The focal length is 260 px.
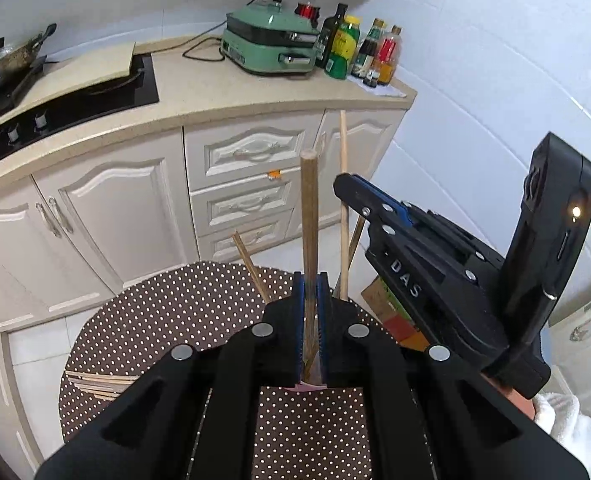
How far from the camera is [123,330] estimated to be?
0.29 metres

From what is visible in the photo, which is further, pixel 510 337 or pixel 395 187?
pixel 395 187

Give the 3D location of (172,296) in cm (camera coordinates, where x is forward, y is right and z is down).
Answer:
(34.5, -18.0, 8.6)

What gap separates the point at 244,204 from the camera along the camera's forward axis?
851mm

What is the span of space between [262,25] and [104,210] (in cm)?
64.1

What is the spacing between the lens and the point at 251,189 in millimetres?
804

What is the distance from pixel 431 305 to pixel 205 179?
67.9 cm

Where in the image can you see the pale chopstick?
(343,153)

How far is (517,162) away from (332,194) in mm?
759

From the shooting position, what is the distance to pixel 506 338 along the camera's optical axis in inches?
2.94

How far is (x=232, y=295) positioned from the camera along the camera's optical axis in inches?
14.57

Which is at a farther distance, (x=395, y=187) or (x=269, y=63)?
(x=395, y=187)

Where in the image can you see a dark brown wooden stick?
(309,208)

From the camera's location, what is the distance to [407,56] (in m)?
0.74

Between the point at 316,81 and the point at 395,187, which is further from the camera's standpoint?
the point at 395,187

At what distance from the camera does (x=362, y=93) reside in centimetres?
72.8

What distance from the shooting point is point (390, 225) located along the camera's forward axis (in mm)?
127

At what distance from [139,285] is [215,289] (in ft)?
0.40

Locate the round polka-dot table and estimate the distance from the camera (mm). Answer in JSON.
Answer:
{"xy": [161, 313], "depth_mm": 327}

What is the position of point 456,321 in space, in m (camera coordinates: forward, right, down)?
(0.080, 0.059, 0.032)
